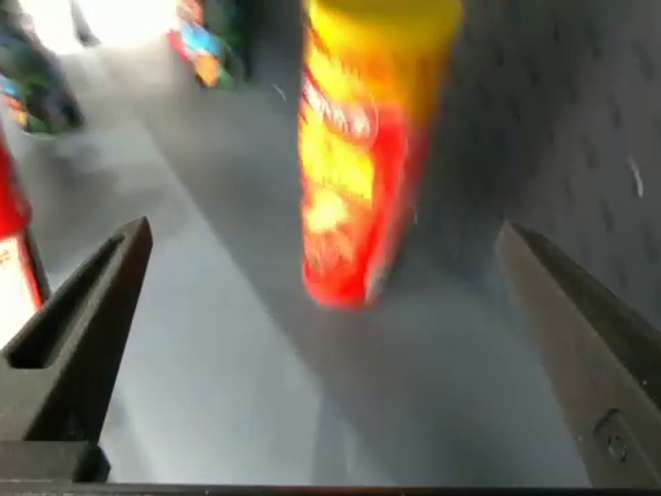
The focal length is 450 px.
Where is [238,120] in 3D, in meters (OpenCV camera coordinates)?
(-0.107, -0.148, 0.513)

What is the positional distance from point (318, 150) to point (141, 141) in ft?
0.97

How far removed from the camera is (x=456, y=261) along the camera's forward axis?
39.2cm

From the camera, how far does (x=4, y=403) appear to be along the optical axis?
6.5cm

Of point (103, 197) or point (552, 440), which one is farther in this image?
point (103, 197)

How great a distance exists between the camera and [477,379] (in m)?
0.34

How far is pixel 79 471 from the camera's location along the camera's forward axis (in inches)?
2.29

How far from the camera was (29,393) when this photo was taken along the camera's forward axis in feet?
0.22

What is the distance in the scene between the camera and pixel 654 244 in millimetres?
251

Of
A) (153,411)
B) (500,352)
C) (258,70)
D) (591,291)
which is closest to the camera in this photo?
(591,291)

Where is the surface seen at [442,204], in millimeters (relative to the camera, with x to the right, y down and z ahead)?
(91, -36, 378)

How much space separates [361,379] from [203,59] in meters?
0.41

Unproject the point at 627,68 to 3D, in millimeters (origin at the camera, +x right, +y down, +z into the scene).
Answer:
(140, -85, 223)

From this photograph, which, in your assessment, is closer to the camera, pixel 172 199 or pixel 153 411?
pixel 153 411

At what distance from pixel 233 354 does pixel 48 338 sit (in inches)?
10.25

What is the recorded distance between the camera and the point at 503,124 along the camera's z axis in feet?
0.98

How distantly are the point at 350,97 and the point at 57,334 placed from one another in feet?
0.58

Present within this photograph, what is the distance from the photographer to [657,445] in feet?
0.24

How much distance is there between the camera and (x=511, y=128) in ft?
0.96

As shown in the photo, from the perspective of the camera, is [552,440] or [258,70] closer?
[552,440]

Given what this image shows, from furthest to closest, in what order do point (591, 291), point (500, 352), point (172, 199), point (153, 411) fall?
point (172, 199), point (500, 352), point (153, 411), point (591, 291)

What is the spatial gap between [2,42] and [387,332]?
0.41 meters

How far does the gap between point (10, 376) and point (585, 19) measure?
10.69 inches
